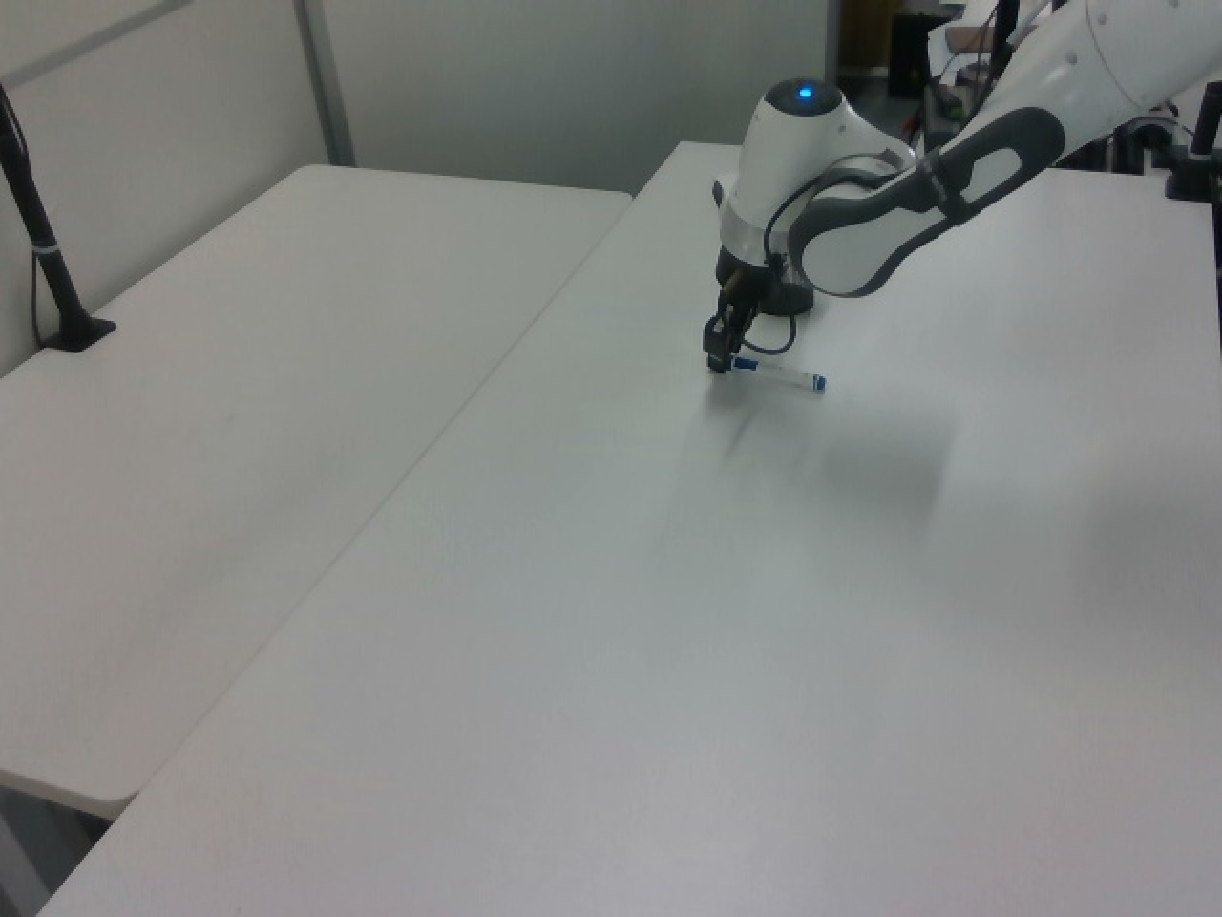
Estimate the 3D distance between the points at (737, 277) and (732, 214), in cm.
7.5
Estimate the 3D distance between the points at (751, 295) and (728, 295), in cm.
2.6
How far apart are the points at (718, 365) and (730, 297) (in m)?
0.11
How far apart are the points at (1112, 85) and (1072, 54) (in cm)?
4.0
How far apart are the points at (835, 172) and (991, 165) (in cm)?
16.8
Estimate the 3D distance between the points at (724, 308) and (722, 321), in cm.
1.7
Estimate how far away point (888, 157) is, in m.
1.09
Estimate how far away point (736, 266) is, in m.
1.22
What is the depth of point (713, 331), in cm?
125.6
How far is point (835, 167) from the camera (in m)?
1.10
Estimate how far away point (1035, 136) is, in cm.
94.2
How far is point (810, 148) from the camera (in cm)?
108.7
